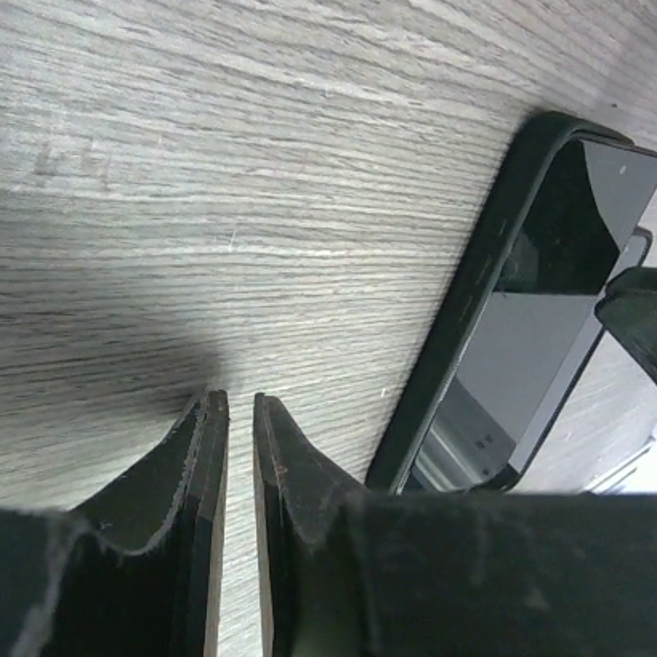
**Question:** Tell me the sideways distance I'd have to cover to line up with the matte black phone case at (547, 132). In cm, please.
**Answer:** The left/right gap between the gripper fingers and the matte black phone case at (547, 132) measures 9.1 cm to the right.

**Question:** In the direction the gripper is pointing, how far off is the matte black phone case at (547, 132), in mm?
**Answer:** Projected onto the approach axis, the distance from the fingertips to the matte black phone case at (547, 132) comes to 80 mm.

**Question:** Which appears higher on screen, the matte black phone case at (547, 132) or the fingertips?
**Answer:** The matte black phone case at (547, 132) is higher in the photo.

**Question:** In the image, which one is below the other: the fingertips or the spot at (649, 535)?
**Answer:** In the image, the spot at (649, 535) is below the fingertips.

